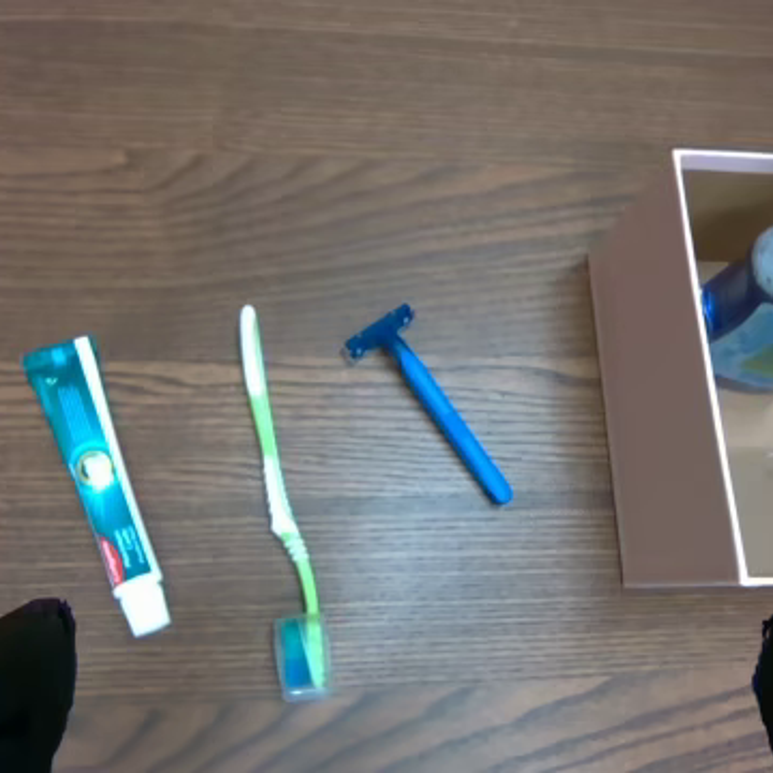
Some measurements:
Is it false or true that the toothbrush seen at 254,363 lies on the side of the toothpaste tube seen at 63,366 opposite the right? False.
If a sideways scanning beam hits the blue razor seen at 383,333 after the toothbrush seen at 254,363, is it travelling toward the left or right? Right.
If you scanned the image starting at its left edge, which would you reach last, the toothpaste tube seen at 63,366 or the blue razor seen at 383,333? The blue razor.
